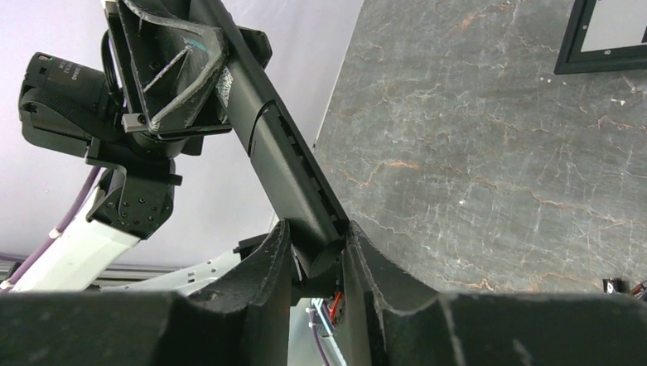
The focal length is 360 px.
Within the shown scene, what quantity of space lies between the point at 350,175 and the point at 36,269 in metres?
0.403

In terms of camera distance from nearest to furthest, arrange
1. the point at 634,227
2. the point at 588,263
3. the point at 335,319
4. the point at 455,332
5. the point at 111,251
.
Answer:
the point at 455,332, the point at 634,227, the point at 588,263, the point at 111,251, the point at 335,319

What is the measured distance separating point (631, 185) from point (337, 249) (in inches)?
8.96

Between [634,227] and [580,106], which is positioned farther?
[580,106]

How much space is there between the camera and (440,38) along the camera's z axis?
425 mm

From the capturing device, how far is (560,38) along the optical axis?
0.296 metres

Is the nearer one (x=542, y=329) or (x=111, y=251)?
(x=542, y=329)

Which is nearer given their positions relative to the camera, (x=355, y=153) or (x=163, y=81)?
(x=163, y=81)

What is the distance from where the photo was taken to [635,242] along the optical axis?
0.231 meters

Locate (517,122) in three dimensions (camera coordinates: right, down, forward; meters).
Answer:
(0.174, -0.054, 0.320)

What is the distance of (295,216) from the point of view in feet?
0.473

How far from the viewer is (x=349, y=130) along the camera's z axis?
0.585 metres

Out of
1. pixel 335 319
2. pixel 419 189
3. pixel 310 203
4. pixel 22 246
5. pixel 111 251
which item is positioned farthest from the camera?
pixel 22 246

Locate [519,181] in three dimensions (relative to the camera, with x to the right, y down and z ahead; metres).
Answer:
(0.170, -0.001, 0.309)

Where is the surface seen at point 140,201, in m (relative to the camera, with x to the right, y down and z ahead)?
(-0.167, 0.017, 0.325)

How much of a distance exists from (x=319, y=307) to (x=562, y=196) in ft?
1.344

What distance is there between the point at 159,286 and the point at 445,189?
36.0 cm

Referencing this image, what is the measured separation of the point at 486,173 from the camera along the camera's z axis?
0.341 metres

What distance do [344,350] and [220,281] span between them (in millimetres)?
468

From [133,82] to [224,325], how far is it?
224 mm

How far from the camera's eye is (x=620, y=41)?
0.783 ft

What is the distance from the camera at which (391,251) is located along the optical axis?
447 mm

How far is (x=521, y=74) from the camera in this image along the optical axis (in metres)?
0.324
